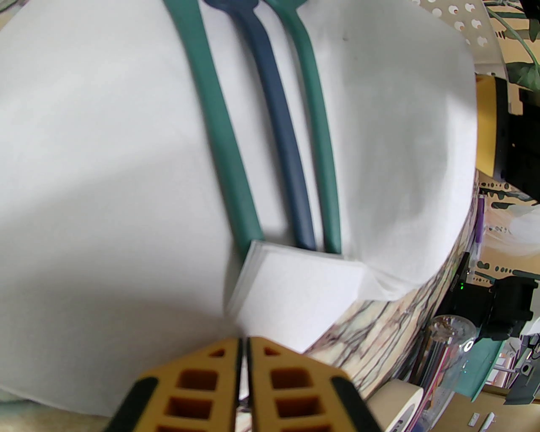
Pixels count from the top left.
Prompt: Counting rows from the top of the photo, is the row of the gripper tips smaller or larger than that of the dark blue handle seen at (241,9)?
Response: larger

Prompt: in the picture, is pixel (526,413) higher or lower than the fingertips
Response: lower

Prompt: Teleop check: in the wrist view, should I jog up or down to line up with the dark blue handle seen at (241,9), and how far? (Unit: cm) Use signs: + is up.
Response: 10.6

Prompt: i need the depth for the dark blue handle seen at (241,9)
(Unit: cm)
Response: 7.5

